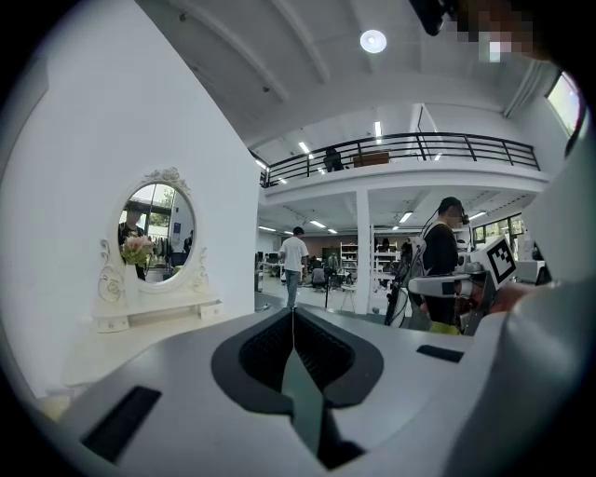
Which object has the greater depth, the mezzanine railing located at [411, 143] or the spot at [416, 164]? mezzanine railing located at [411, 143]
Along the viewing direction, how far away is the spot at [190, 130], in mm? 689
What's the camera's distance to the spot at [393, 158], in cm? 254.9
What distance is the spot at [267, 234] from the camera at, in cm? 500.7
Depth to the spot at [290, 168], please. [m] 3.678
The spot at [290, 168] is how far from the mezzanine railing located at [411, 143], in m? 3.177
